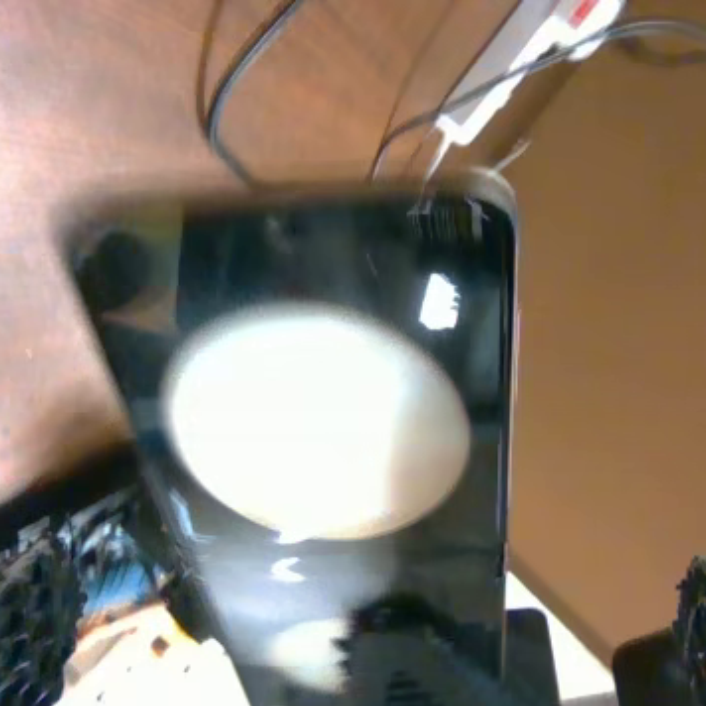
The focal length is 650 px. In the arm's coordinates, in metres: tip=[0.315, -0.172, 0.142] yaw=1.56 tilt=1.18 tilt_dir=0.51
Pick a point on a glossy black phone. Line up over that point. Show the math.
Glossy black phone: at (334, 399)
Where the gripper would land: (96, 331)
Error right in the image ≈ 0.017 m
Error up in the image ≈ -0.015 m
Image right, in the arm's axes = (cos(yaw), sin(yaw)) = (cos(1.56), sin(1.56)) = (0.011, 1.000)
Image up, in the arm's axes = (-sin(yaw), cos(yaw)) = (-1.000, 0.011)
Move = error right × image right + error up × image up = 0.017 × (0.011, 1.000) + (-0.015) × (-1.000, 0.011) = (0.015, 0.017) m
New position = tip + move = (0.315, -0.172) + (0.015, 0.017) = (0.330, -0.155) m
Length of the move = √(0.015² + 0.017²) = 0.023 m
Already lined up (within 0.02 m)? 0.023 ≥ 0.02, so no
